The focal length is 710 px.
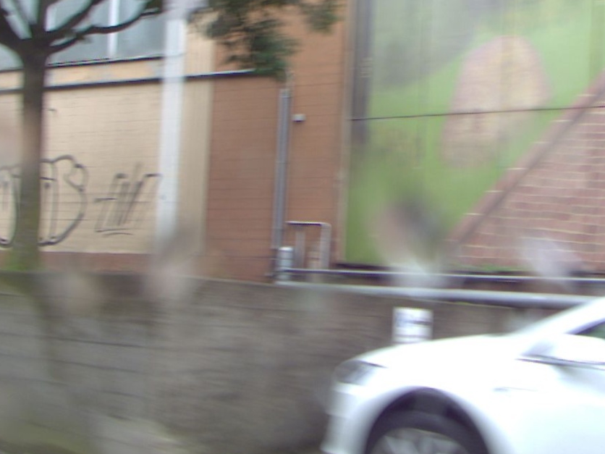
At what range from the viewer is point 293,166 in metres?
11.7

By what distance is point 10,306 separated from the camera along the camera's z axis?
5063mm

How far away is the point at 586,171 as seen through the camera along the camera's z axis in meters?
10.0

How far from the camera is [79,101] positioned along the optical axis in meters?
13.7

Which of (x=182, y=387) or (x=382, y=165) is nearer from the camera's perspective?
(x=182, y=387)

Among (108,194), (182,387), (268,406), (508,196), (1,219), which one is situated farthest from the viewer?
(1,219)

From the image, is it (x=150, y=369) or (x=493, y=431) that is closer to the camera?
(x=493, y=431)

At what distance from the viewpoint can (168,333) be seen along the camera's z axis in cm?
427

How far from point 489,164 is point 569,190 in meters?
1.22

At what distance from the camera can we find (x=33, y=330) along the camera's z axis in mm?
4889

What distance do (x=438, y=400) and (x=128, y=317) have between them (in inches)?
75.6

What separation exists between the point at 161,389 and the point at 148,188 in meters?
8.90

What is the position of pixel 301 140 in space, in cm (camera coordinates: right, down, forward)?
(0, -132, 1169)

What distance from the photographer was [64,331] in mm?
4699

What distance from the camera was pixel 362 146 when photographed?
11522 mm

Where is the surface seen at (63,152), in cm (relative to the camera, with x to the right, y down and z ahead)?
(-436, -128, 1364)

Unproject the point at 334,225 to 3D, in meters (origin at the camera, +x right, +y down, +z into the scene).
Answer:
(0.52, -0.01, 11.26)

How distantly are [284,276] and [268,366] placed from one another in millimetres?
6138

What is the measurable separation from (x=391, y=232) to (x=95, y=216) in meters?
5.49

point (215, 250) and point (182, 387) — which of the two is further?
point (215, 250)

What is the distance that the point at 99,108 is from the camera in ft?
44.1

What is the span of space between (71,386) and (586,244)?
7.68m

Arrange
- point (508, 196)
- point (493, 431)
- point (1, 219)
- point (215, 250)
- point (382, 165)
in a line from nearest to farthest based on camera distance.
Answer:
point (493, 431) → point (508, 196) → point (382, 165) → point (215, 250) → point (1, 219)
